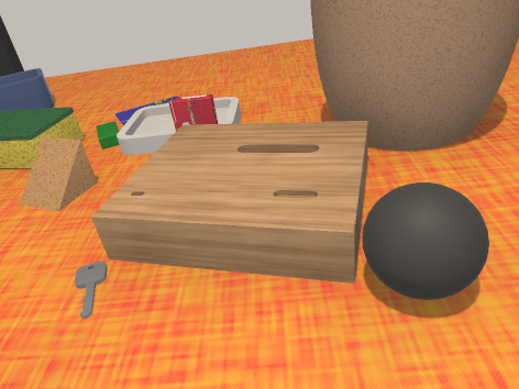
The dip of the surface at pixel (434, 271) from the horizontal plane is 79°.
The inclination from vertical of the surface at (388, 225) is 40°.
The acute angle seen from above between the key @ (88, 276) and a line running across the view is 75°.
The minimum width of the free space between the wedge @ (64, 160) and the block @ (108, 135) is 0.06 m.
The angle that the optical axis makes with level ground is 32°.
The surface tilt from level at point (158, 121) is 0°.
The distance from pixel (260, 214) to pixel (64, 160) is 0.21 m.
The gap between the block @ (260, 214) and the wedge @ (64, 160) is 0.07 m.
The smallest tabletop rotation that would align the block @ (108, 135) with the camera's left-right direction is 67°.
